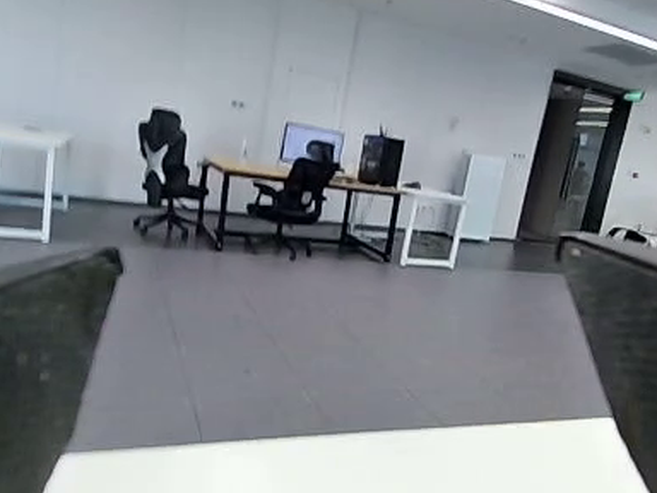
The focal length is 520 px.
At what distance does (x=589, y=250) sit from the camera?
0.086 meters

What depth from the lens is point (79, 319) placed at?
8.2 cm

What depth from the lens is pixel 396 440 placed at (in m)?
0.651

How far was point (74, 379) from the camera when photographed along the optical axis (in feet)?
0.266

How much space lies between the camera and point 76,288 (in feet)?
0.268

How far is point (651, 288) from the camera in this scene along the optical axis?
2.84 inches
